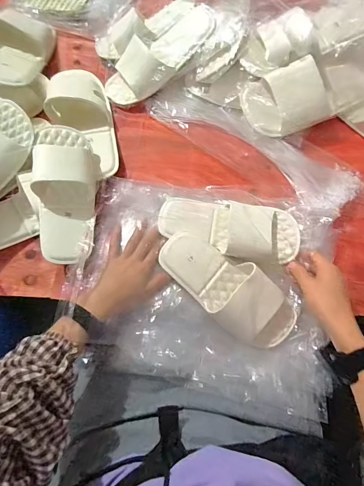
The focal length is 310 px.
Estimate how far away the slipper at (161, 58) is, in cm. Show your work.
Edge pixels: (203, 3), (112, 102)
Real span parallel to the image plane: about 26.8 cm
Apparent span = sqrt((203 - 112)^2 + (102 - 3)^2) = 134 px
Depth = focal length * real span / apparent span = 310 * 26.8 / 134 = 62.0 cm
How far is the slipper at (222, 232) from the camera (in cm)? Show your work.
Edge pixels: (157, 217), (300, 240)
Real span parallel to the image plane: about 23.8 cm
Apparent span = sqrt((300 - 157)^2 + (240 - 217)^2) = 145 px
Depth = focal length * real span / apparent span = 310 * 23.8 / 145 = 50.9 cm
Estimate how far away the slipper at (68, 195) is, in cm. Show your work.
Edge pixels: (67, 127), (58, 265)
Real span parallel to the image plane: about 23.4 cm
Apparent span = sqrt((67 - 58)^2 + (265 - 127)^2) = 138 px
Depth = focal length * real span / apparent span = 310 * 23.4 / 138 = 52.6 cm
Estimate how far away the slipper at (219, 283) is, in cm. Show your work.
Edge pixels: (173, 235), (284, 340)
Real span parallel to the image plane: about 23.7 cm
Apparent span = sqrt((284 - 173)^2 + (340 - 235)^2) = 153 px
Depth = focal length * real span / apparent span = 310 * 23.7 / 153 = 48.0 cm
